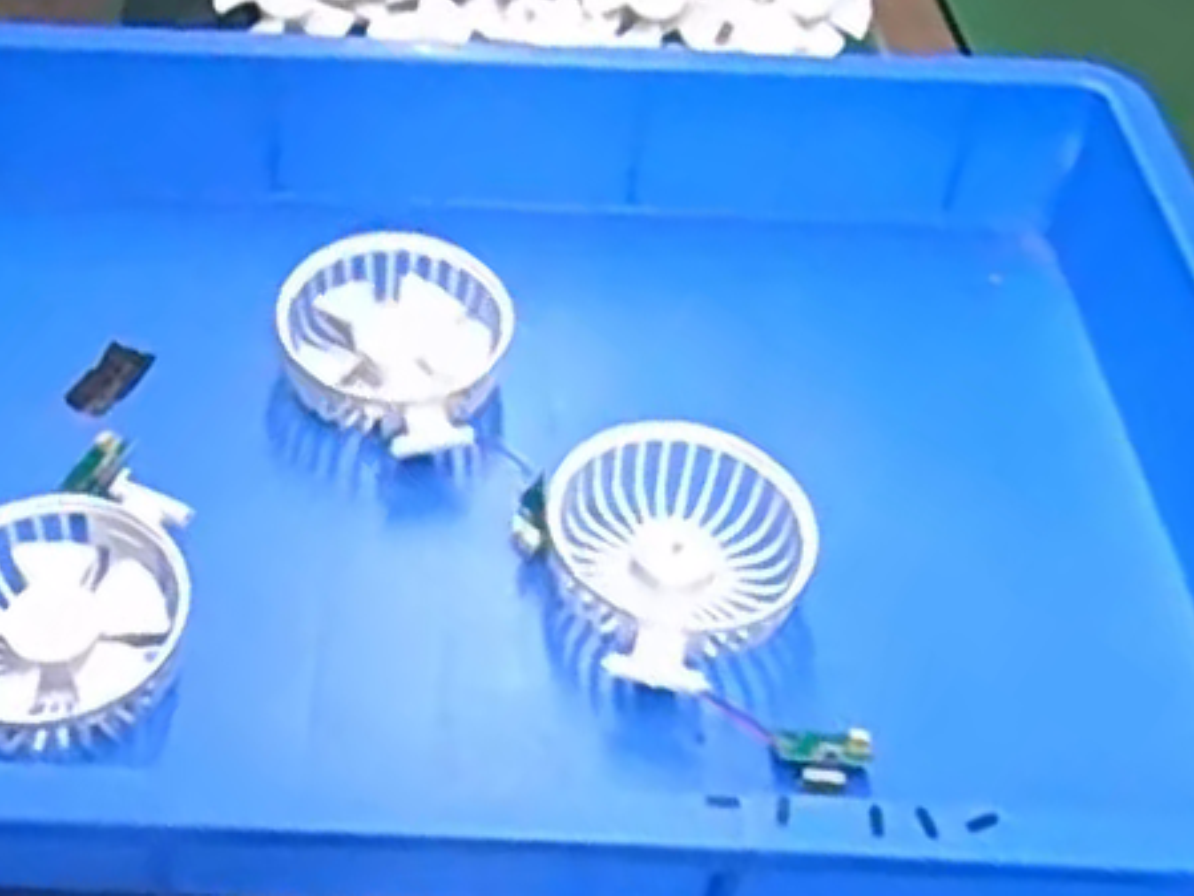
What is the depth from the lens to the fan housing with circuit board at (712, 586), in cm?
55.0
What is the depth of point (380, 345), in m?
0.615
